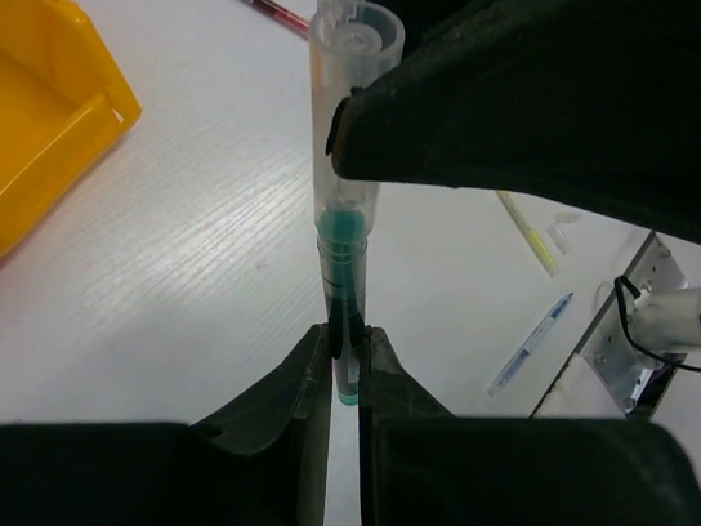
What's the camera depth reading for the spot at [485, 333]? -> 44.2 cm
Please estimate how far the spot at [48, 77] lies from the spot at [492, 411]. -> 40.9 cm
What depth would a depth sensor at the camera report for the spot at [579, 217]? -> 52.4 cm
